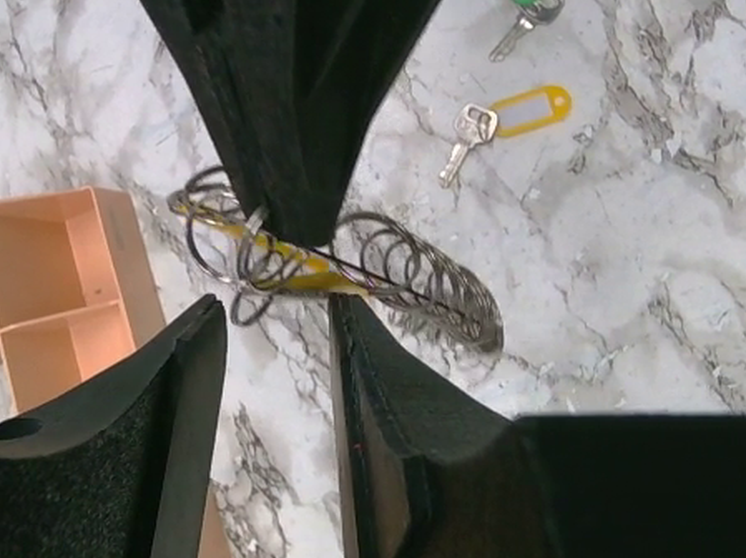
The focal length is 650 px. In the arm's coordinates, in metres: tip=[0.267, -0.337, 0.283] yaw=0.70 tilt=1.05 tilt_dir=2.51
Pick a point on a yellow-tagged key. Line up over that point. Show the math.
Yellow-tagged key: at (532, 110)
Going straight down, the gripper lands at: (465, 308)
Error right in the picture ≈ 0.045 m
Error up in the picture ≈ 0.117 m
Picture right, in the arm's axes = (cos(yaw), sin(yaw)) = (cos(0.70), sin(0.70)) = (0.765, 0.644)
Picture up, in the arm's axes = (-sin(yaw), cos(yaw)) = (-0.644, 0.765)
Move = error right × picture right + error up × picture up = 0.045 × (0.765, 0.644) + 0.117 × (-0.644, 0.765) = (-0.041, 0.118) m
Target = tip + move = (0.267, -0.337) + (-0.041, 0.118) = (0.226, -0.219) m
Distance to move = √((-0.041)² + 0.118²) = 0.125 m
Already lined up (within 0.02 m)? 0.125 ≥ 0.02, so no
